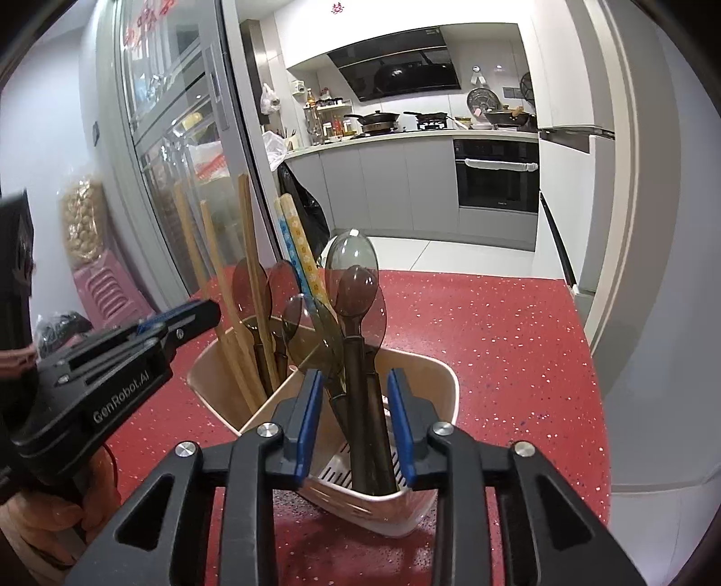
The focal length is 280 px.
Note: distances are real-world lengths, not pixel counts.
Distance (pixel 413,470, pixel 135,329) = 7in
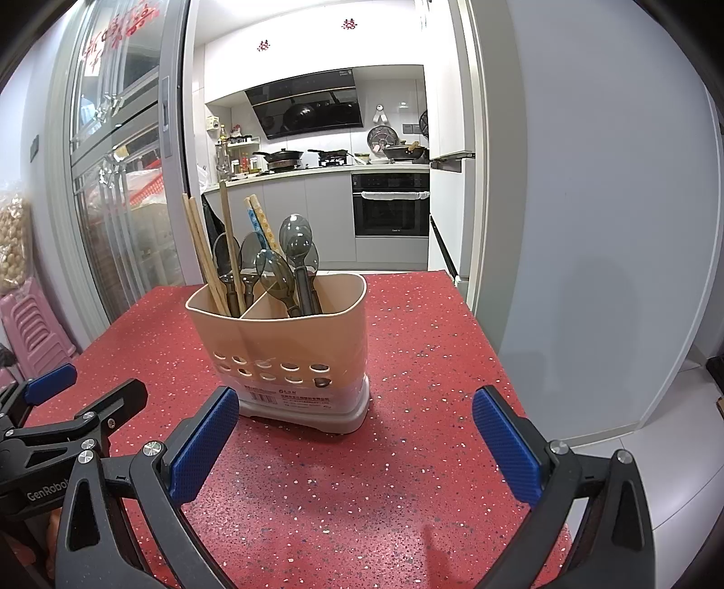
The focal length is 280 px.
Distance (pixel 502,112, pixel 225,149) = 97in
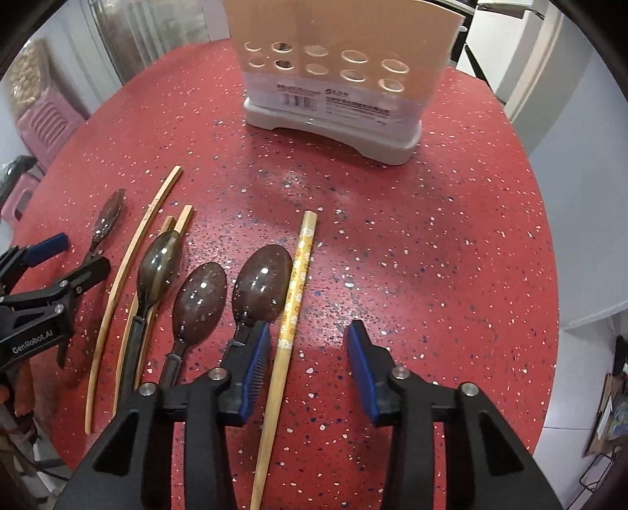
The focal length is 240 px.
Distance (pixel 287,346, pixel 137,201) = 7in
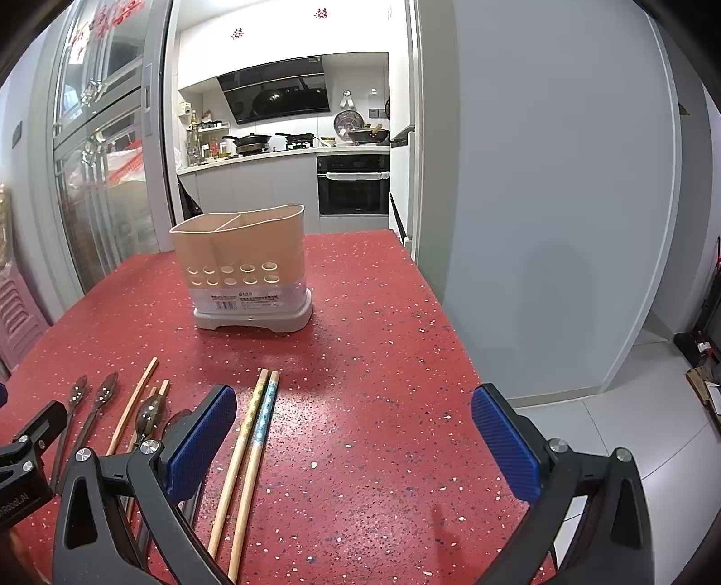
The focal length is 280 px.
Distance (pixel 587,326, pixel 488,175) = 22in
